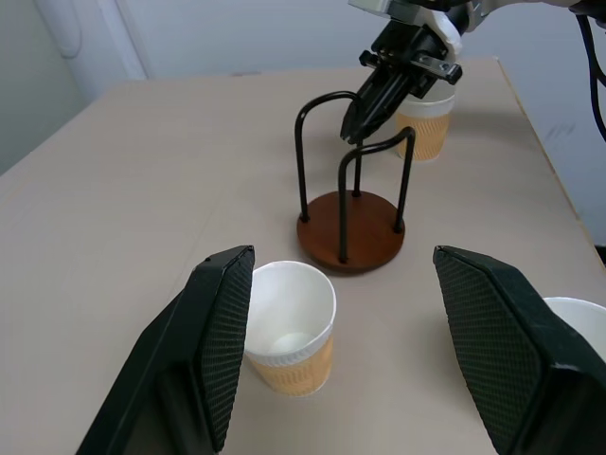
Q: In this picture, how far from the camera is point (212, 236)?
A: The camera is 40.3 cm from point (212, 236).
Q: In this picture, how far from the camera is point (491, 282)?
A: The camera is 7.4 cm from point (491, 282).
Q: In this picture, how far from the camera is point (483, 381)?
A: The camera is 7.6 cm from point (483, 381).
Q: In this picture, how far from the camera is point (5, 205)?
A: The camera is 50.2 cm from point (5, 205).
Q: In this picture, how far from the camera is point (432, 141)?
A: The camera is 43.4 cm from point (432, 141).
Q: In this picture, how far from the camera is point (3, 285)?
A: The camera is 39.0 cm from point (3, 285).
